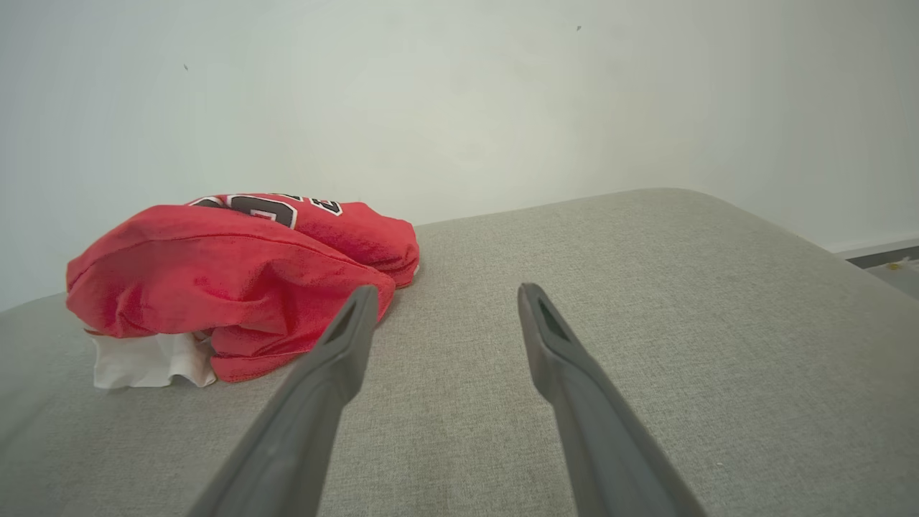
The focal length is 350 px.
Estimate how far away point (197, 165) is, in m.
0.568
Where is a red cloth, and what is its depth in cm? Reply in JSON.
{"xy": [199, 268], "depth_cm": 21.0}
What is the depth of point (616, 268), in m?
0.304
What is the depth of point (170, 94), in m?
0.516
